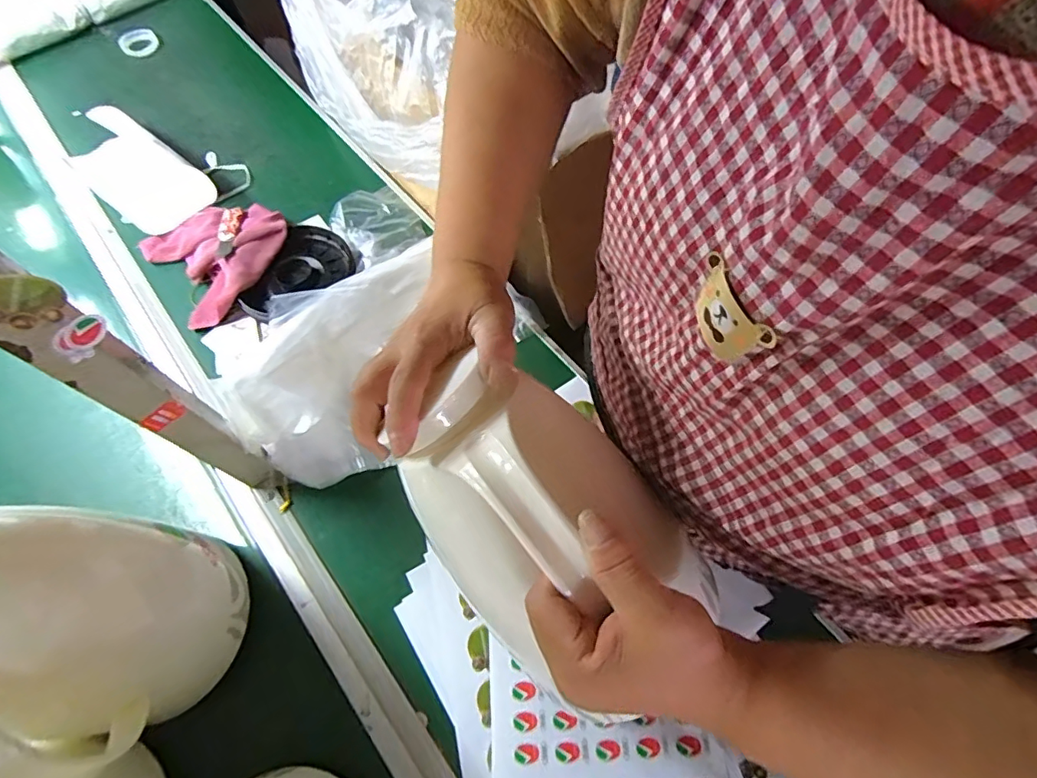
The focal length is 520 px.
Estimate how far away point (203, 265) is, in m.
0.64
